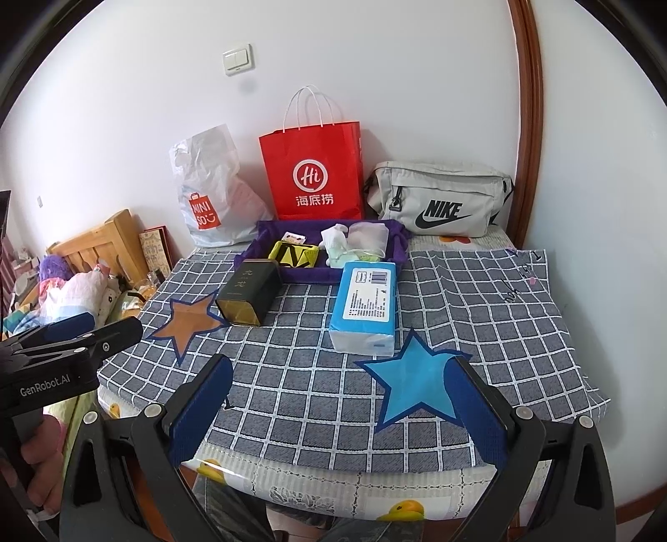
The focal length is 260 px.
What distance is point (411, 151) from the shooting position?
0.618 m

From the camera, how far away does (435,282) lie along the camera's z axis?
1.540 ft

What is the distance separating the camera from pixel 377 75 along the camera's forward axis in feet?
1.627

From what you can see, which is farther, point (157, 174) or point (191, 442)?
point (157, 174)

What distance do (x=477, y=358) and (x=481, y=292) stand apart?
0.522 ft

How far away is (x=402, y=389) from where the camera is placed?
31.3 cm

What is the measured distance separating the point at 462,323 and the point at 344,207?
15.61 inches

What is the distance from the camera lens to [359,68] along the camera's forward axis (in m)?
0.487

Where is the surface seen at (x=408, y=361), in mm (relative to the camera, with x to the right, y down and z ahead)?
(99, 111, 346)

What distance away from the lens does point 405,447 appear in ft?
0.824

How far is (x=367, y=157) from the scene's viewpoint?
647mm

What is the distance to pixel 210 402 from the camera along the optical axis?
0.083 metres

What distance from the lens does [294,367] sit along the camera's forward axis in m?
0.362

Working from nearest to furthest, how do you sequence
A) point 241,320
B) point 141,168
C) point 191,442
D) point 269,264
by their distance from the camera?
point 191,442 < point 241,320 < point 269,264 < point 141,168

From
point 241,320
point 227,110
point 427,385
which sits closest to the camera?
point 427,385

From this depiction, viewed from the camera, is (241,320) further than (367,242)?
No

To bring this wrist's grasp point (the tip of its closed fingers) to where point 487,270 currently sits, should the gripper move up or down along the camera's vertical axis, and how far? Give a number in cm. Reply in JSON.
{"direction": "up", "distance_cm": 6.4}

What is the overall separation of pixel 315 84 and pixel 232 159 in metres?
0.298

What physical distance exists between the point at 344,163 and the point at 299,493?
617 millimetres

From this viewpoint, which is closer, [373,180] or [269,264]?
[269,264]

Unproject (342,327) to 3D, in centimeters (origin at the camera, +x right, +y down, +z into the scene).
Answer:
(0.4, 5.9, 34.3)

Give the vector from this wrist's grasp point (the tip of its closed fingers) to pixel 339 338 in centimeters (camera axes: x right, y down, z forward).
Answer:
(0.0, 3.9, 22.1)

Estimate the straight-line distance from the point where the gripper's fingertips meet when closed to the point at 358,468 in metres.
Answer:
0.207

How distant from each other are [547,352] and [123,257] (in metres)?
1.393

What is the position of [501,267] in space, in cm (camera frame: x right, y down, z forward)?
(36.2, -3.6, 49.0)

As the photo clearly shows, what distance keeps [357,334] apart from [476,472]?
244 mm

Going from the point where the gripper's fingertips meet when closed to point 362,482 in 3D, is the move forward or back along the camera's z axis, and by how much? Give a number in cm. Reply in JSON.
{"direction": "forward", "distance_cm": 9.8}
